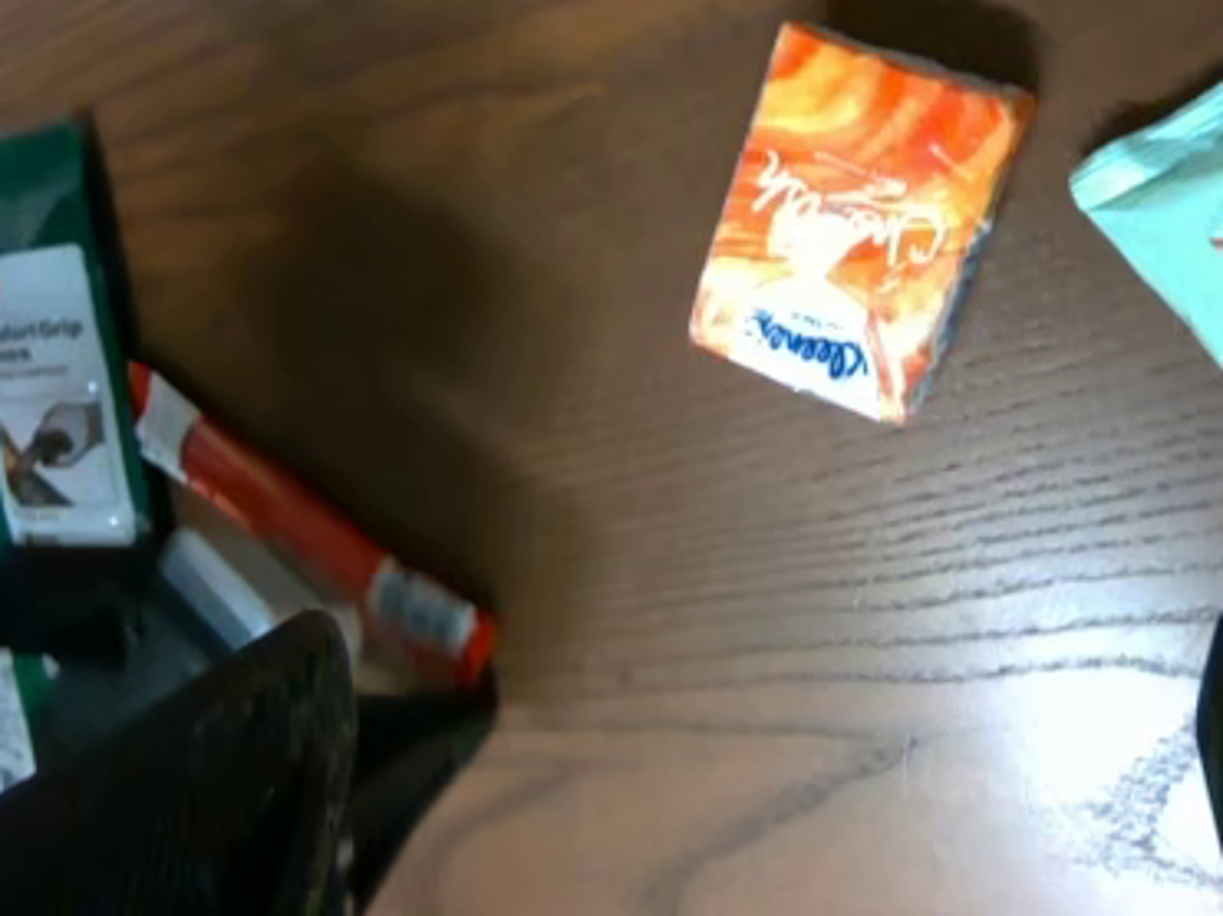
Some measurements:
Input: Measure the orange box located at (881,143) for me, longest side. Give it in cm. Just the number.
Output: 7.3
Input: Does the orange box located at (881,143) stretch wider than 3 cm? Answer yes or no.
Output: yes
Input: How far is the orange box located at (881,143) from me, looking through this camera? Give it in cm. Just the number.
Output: 21.3
